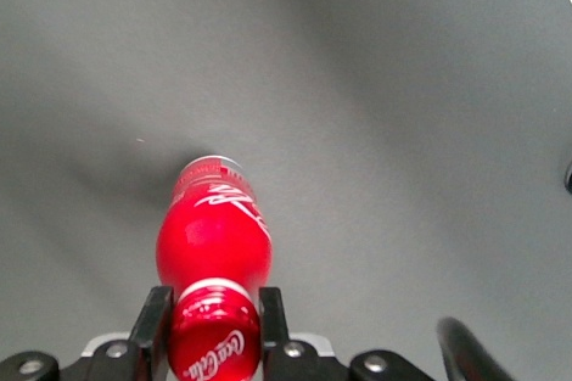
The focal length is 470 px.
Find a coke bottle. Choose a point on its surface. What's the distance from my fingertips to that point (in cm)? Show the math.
Where the fingertips would meet: at (209, 312), depth ≈ 15.5 cm
Coke bottle: at (212, 267), depth ≈ 15.2 cm
Ahead = object depth - fingertip depth = 15.2 - 15.5 = -0.3 cm
Right of the fingertips ≈ 0.1 cm
Down from the fingertips ≈ -1.6 cm
Total distance = √(ahead² + right² + down²) = √((-0.3)² + 0.1² + (-1.6)²) = 1.6 cm
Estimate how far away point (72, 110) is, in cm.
31.1
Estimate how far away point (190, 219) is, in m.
0.17
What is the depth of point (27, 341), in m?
0.32
